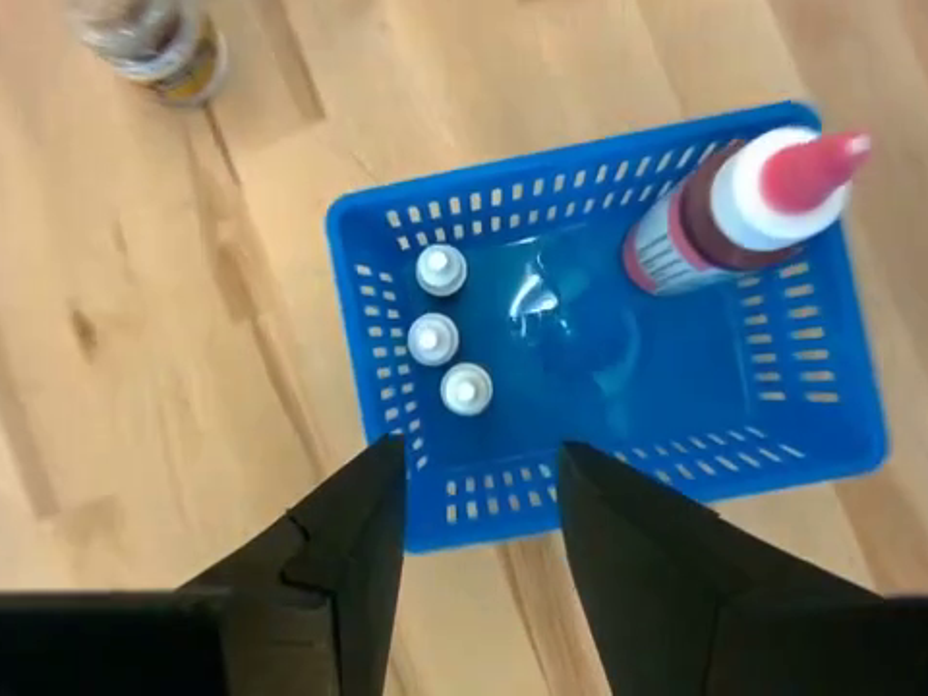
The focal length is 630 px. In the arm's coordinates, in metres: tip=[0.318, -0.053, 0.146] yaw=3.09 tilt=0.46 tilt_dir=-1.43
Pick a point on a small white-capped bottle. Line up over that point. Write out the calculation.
Small white-capped bottle: pixel (464, 383)
Where the gripper would land: (486, 440)
Error right in the picture ≈ -0.007 m
Error up in the picture ≈ 0.020 m
Picture right, in the arm's axes = (cos(yaw), sin(yaw)) = (cos(3.09), sin(3.09)) = (-0.999, 0.052)
Picture up, in the arm's axes = (-sin(yaw), cos(yaw)) = (-0.052, -0.999)
Move = error right · picture right + error up · picture up = -0.007 · (-0.999, 0.052) + 0.020 · (-0.052, -0.999) = (0.006, -0.020) m
Target = tip + move = (0.318, -0.053) + (0.006, -0.020) = (0.324, -0.073) m
Length of the move = √(0.006² + (-0.020)²) = 0.021 m
Lined up to begin with (within 0.02 m)? 0.021 ≥ 0.02, so no
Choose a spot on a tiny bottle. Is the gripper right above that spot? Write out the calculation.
Tiny bottle: pixel (434, 331)
Where the gripper would land: (486, 440)
Error right in the picture ≈ -0.017 m
Error up in the picture ≈ 0.037 m
Picture right, in the arm's axes = (cos(yaw), sin(yaw)) = (cos(3.09), sin(3.09)) = (-0.999, 0.052)
Picture up, in the arm's axes = (-sin(yaw), cos(yaw)) = (-0.052, -0.999)
Move = error right · picture right + error up · picture up = -0.017 · (-0.999, 0.052) + 0.037 · (-0.052, -0.999) = (0.015, -0.038) m
Target = tip + move = (0.318, -0.053) + (0.015, -0.038) = (0.333, -0.091) m
Length of the move = √(0.015² + (-0.038)²) = 0.041 m
Lined up (within 0.02 m)? 0.041 ≥ 0.02, so no
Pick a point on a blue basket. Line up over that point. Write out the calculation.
Blue basket: pixel (710, 383)
Where the gripper would land: (486, 440)
Error right in the picture ≈ 0.086 m
Error up in the picture ≈ 0.021 m
Picture right, in the arm's axes = (cos(yaw), sin(yaw)) = (cos(3.09), sin(3.09)) = (-0.999, 0.052)
Picture up, in the arm's axes = (-sin(yaw), cos(yaw)) = (-0.052, -0.999)
Move = error right · picture right + error up · picture up = 0.086 · (-0.999, 0.052) + 0.021 · (-0.052, -0.999) = (-0.087, -0.017) m
Target = tip + move = (0.318, -0.053) + (-0.087, -0.017) = (0.231, -0.070) m
Length of the move = √((-0.087)² + (-0.017)²) = 0.089 m
Lined up to begin with (within 0.02 m)? 0.089 ≥ 0.02, so no
